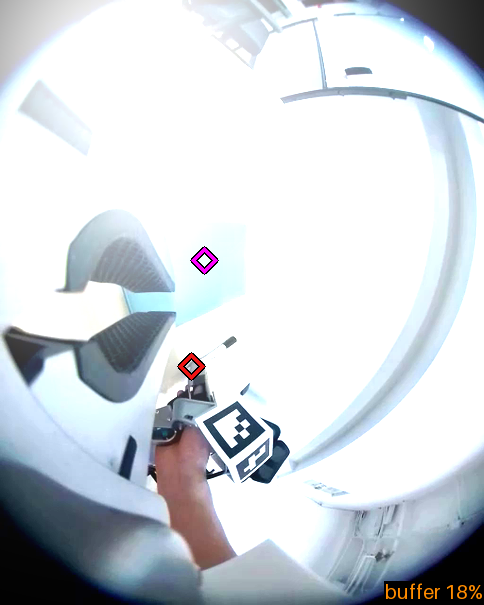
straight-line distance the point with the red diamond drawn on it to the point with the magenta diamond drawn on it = 19.1 cm
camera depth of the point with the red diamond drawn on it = 24.5 cm
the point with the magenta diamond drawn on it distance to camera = 21.8 cm
